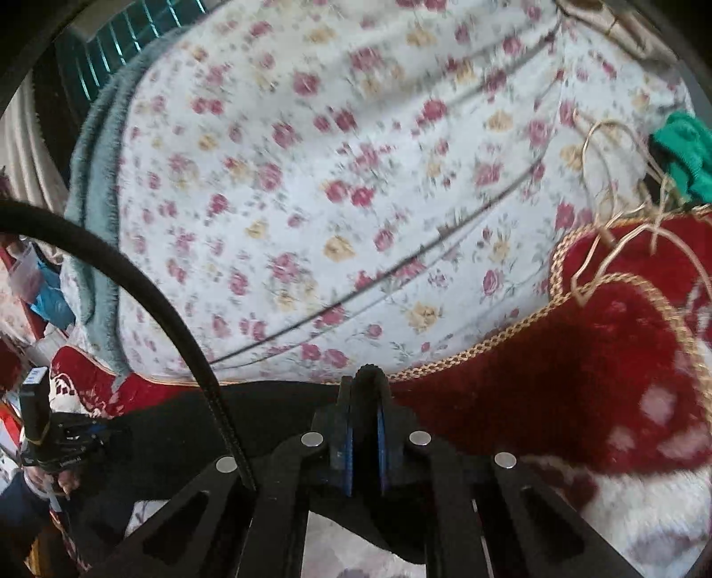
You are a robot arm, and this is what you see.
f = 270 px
Out of the point at [497, 362] and the point at [351, 215], which is closer in?
[A] the point at [497, 362]
[B] the point at [351, 215]
[A] the point at [497, 362]

Out of the point at [355, 202] and the point at [542, 225], which is closer in?
[A] the point at [355, 202]
[B] the point at [542, 225]
[B] the point at [542, 225]

Out of the point at [455, 379] and the point at [503, 415], which is closer in?
[A] the point at [455, 379]
[B] the point at [503, 415]
[B] the point at [503, 415]

